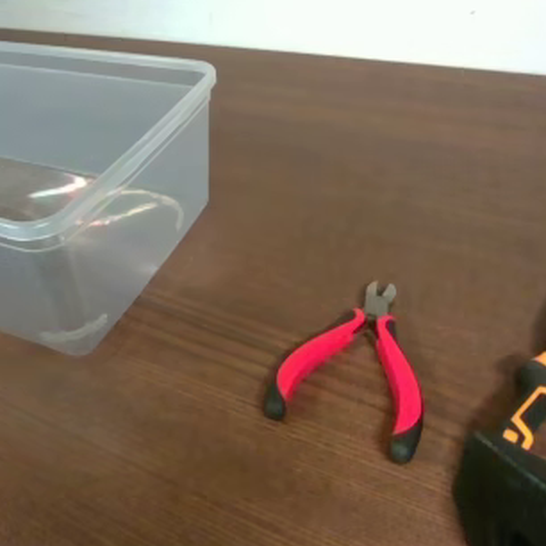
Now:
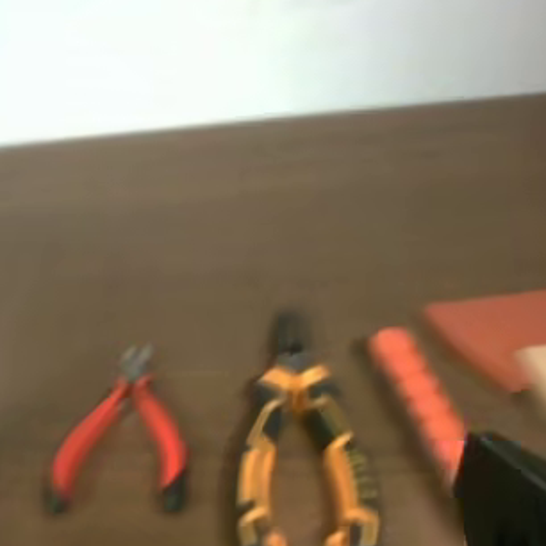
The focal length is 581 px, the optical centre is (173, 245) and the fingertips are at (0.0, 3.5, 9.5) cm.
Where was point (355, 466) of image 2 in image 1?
out of view
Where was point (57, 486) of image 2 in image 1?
[281, 391]
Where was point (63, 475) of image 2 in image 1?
[287, 385]
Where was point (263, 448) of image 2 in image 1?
[521, 434]
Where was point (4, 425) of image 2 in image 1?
[229, 317]
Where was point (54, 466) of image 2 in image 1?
[278, 373]
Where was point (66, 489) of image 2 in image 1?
[287, 399]
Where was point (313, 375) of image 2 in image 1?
out of view
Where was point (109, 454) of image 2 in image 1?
[331, 377]
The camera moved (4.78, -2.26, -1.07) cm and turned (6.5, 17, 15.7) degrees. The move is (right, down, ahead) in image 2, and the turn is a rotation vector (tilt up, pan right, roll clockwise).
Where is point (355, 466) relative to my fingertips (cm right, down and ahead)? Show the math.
Match in image 1: out of view, so can't triangulate
Estimated depth ≈ 25.9 cm
Right of the camera = (x − centre x) × depth / focal length = (355 − 173) × 25.9 / 581 = 8.1 cm
Down from the camera = (y − centre y) × depth / focal length = (466 − 245) × 25.9 / 581 = 9.9 cm
Offset = (right, down, depth) − fingertips = (8.1, 9.9, 25.9) − (0.0, 3.5, 9.5) = (8.1, 6.4, 16.4) cm
Is that point where the fingertips would close? no
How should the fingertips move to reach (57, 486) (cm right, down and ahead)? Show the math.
Match in image 1: (281, 391)
Lens distortion: small
Without the rotation = (281, 391) rotated by (-6.5, -17, -15.7) degrees = (155, 447)
Parallax in x = 155 − 57 = 98 px
Pixels from centre = 155 − 173 = -18 px
Depth = (focal length × move right − pixels from centre × move ahead) / parallax = (581 × 4.78 − (-18) × (-1.07)) / 98 = (2777.18 − 19.26) / 98 = 2757.92 / 98 = 28.1 cm
Right of the camera = (x − centre x) × depth / focal length = (57 − 173) × 28.1 / 581 = -5.6 cm
Down from the camera = (y − centre y) × depth / focal length = (486 − 245) × 28.1 / 581 = 11.7 cm
Offset = (right, down, depth) − fingertips = (-5.6, 11.7, 28.1) − (0.0, 3.5, 9.5) = (-5.6, 8.2, 18.6) cm
Is that point where the fingertips would close? no
